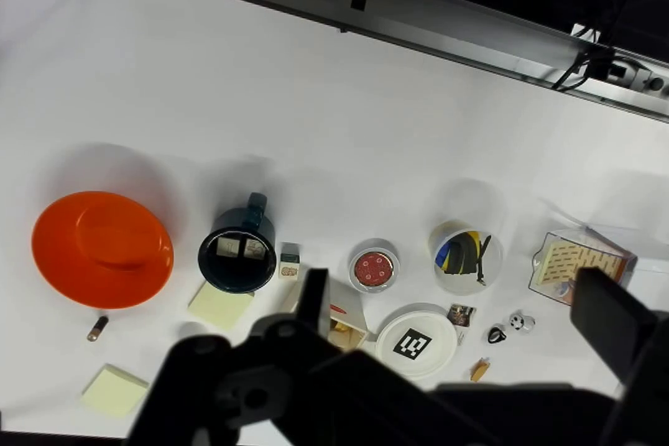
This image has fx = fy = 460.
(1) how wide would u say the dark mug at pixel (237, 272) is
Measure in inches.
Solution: 3.9 inches
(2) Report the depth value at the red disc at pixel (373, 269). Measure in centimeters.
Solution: 75.7 centimeters
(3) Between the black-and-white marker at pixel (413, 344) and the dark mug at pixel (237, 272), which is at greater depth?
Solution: The black-and-white marker
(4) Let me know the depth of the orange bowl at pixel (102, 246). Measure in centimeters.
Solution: 66.8 centimeters
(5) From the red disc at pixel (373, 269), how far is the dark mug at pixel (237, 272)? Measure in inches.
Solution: 8.6 inches
